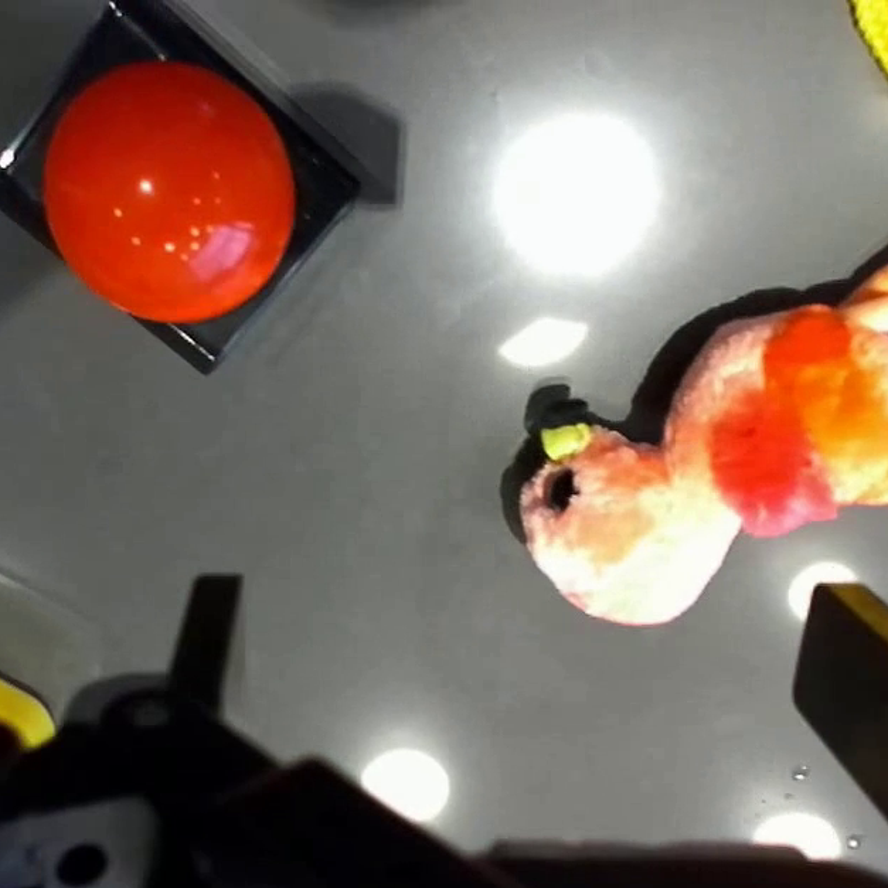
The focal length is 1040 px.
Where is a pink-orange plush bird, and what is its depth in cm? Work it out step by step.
Location: (810, 429)
Opposite edges: (732, 323), (838, 509)
Span in pixels = sqrt((838 - 732)^2 + (509 - 323)^2) = 214 px
Actual span ≈ 8.8 cm
Distance = focal length * actual span / span in pixels = 1040 * 8.8 / 214 = 42.8 cm
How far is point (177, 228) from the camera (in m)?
0.34
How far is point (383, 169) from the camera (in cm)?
44.1
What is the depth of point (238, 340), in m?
0.47
